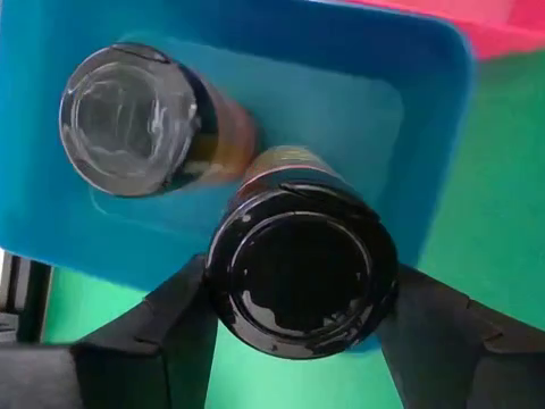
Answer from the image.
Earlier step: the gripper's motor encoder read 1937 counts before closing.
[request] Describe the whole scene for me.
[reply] A gripper with two dark fingers is holding a jar with a glossy black lid at the edge of a blue bin. Another jar sits inside the bin, and the bin rests on a bright green surface. Part of a pinkish-red object shows at the top right.
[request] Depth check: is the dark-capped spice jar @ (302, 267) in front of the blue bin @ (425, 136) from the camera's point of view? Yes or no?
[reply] Yes.
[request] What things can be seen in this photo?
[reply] Two jars, a blue bin, gripper fingers, a green surface and part of something pinkish-red
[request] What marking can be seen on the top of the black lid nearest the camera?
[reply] A raised circular ring with shiny reflections
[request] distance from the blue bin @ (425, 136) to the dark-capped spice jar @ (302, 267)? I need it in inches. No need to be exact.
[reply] ~4 in.
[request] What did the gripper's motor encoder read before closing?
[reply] 1937 counts
